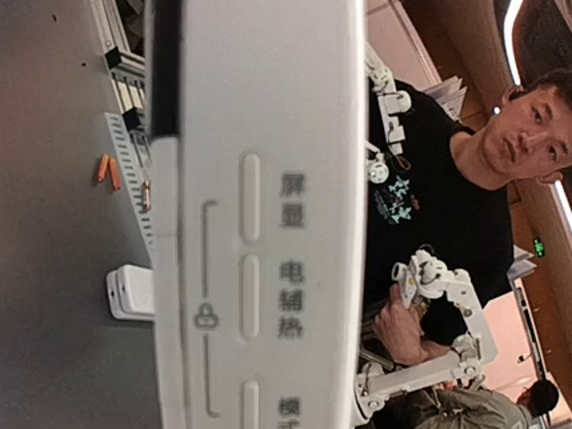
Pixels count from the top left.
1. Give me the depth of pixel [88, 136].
Around 53.5 cm.
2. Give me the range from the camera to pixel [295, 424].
Around 5.3 cm.
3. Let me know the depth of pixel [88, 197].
Around 49.6 cm.
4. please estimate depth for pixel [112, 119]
Around 60.0 cm.
